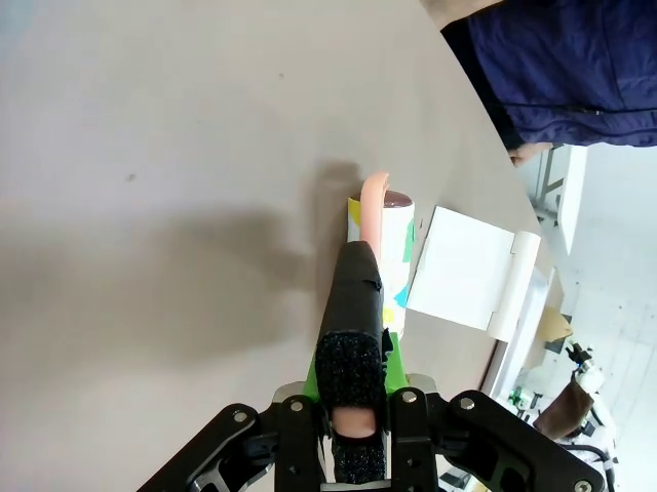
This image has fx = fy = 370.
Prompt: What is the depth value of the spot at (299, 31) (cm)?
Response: 18.0 cm

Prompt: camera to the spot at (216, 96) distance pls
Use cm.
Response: 15.8 cm

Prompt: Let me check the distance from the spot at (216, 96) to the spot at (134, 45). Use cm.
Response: 4.8 cm

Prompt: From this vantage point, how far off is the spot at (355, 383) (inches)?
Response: 4.2 in

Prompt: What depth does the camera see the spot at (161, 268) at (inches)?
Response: 6.3 in

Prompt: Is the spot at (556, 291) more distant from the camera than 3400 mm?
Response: no

